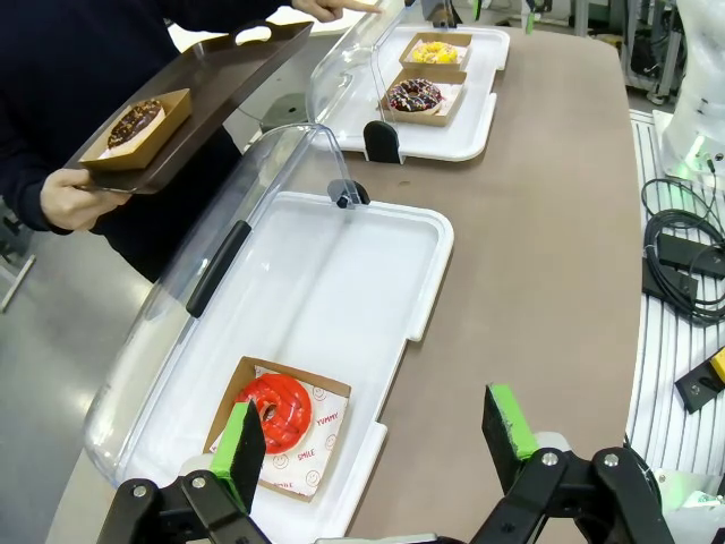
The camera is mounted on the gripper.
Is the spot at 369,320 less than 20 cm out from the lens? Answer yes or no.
no
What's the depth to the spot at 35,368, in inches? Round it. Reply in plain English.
Along the camera's viewing axis, the spot at 35,368 is 72 in out.
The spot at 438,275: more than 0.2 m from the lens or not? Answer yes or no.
yes
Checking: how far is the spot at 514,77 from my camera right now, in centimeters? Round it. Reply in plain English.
Looking through the camera, the spot at 514,77 is about 70 cm away.
